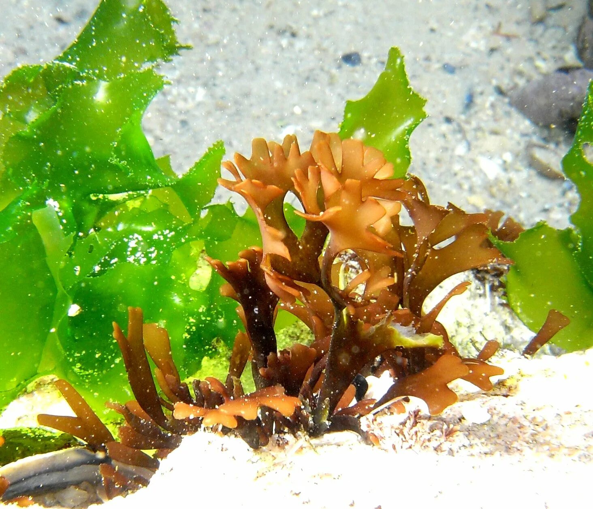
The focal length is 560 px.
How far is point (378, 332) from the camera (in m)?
0.119
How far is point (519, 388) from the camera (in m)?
0.143
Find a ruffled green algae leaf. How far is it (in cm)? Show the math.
Pixel: (387, 114)
Endpoints: (394, 47), (394, 176)
Size in pixels = 176 - 47 = 129 px
Actual size ~ 3.8 cm
Distance from the camera = focal length * actual size / size in pixels = 560 * 3.8 / 129 = 16.5 cm
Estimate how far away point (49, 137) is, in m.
0.151
